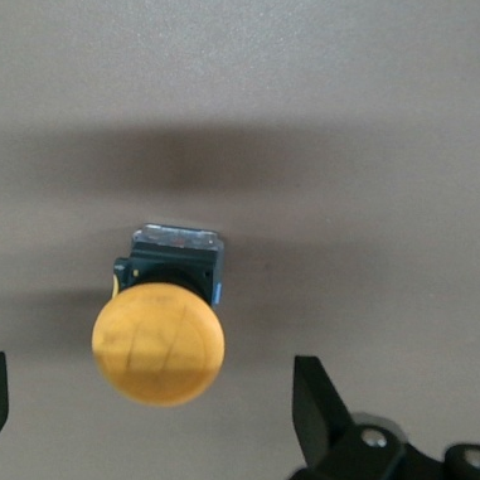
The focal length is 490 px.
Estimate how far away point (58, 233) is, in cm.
21.7
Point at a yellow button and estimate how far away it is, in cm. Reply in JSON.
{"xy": [156, 337], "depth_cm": 14.1}
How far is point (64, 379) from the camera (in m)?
0.233
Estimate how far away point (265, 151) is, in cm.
20.5
